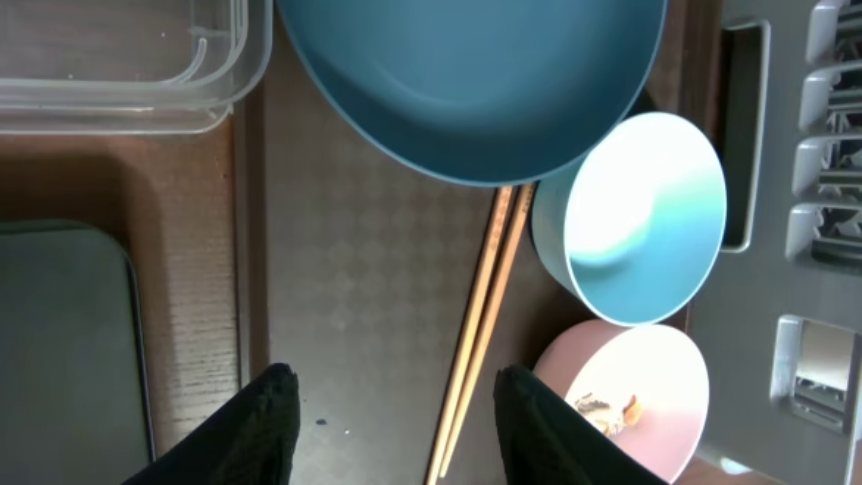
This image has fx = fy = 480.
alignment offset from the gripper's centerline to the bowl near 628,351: right: 0.152 m, then down: 0.139 m
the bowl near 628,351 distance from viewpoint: 0.308 m
